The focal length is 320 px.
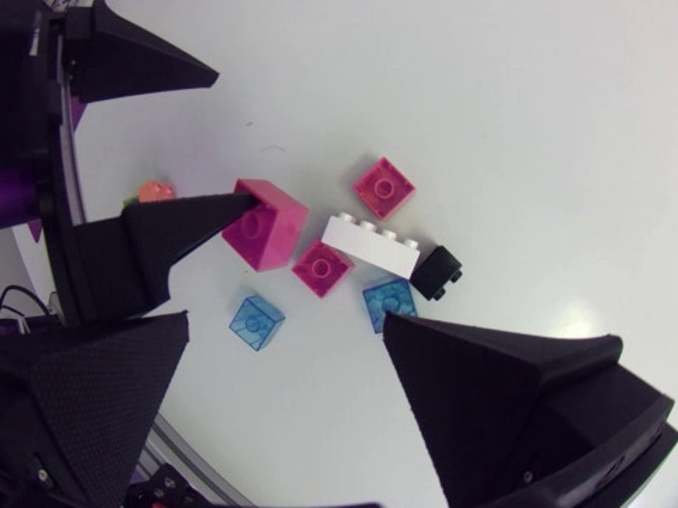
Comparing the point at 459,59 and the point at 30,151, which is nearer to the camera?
the point at 30,151

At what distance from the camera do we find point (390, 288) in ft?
0.69

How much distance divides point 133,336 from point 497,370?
85 millimetres

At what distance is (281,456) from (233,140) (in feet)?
0.97

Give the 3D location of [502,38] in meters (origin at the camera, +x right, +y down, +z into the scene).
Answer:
(0.146, -0.175, 0.200)

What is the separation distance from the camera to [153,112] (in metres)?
0.29

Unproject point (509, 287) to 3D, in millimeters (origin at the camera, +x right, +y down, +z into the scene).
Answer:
(124, 25, 210)

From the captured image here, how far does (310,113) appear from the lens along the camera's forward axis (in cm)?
24.4

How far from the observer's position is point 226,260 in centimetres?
26.6

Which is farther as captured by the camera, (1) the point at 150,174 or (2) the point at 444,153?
(1) the point at 150,174

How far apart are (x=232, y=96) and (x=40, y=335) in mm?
275

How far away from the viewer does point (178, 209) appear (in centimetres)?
9.5

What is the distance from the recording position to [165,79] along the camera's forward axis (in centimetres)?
13.0

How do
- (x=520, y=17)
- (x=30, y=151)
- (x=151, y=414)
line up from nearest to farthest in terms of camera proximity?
(x=30, y=151), (x=151, y=414), (x=520, y=17)

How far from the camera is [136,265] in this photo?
8.0 cm

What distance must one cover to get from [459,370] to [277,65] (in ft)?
0.92

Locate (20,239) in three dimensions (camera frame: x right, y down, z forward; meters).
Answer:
(-0.627, -0.020, 0.403)

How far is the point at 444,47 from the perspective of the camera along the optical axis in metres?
0.21

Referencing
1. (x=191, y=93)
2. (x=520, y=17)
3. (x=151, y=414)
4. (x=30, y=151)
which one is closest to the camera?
(x=30, y=151)

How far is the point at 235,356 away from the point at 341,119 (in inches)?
8.70

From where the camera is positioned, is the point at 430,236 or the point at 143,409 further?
the point at 430,236

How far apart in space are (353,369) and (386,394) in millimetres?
34

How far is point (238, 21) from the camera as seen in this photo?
261 millimetres
